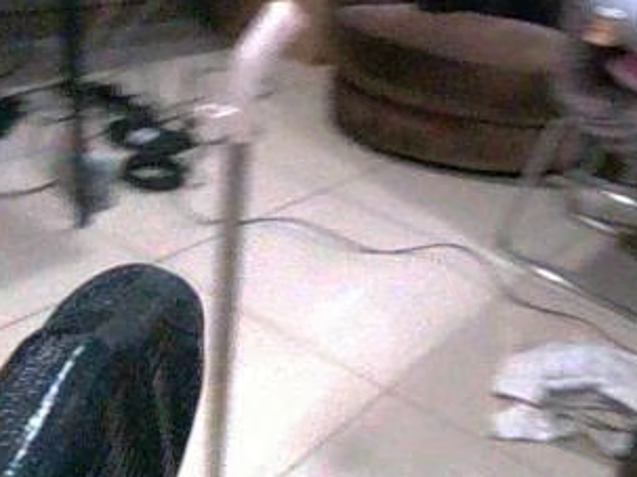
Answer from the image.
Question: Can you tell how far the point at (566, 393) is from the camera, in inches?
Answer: The depth is 51.8 in.

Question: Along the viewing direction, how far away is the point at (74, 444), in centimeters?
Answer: I'd estimate 6.7 cm.

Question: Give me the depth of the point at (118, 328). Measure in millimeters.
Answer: About 82 mm.

